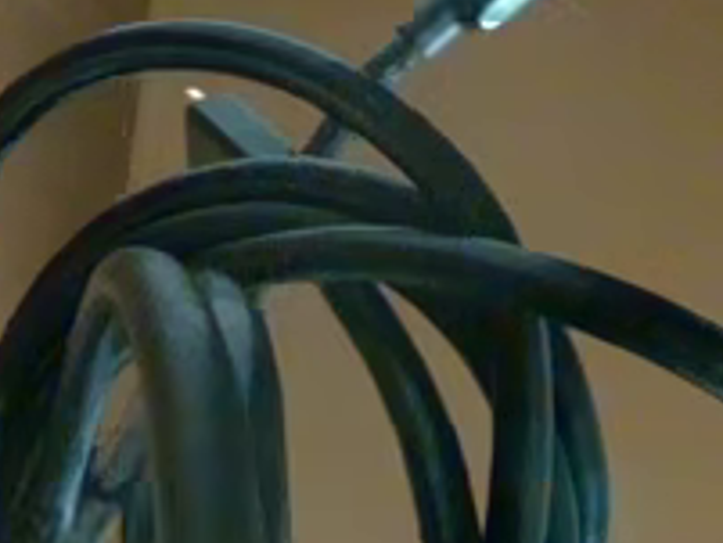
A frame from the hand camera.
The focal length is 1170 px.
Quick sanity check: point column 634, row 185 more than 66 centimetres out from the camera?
Yes.
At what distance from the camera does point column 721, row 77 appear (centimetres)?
Around 95.6 centimetres.
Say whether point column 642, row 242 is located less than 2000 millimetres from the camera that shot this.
Yes.
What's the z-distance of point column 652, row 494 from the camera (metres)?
Around 0.902 metres.
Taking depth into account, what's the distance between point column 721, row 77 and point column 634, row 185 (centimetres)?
Around 11.1 centimetres.
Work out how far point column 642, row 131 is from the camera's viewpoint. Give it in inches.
Around 37.8 inches.
